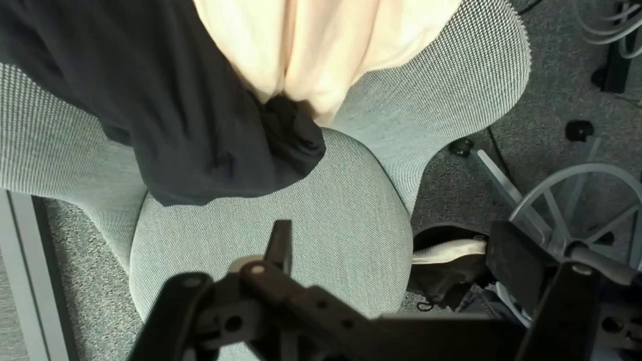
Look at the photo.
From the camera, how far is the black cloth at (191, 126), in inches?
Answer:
7.6
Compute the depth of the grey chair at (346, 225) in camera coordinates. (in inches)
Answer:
22.6
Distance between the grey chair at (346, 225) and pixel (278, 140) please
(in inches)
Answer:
13.3
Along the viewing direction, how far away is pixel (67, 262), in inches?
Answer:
40.1
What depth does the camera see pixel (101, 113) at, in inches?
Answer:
7.1
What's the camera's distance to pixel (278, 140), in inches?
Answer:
10.1
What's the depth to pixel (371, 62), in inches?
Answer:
9.6
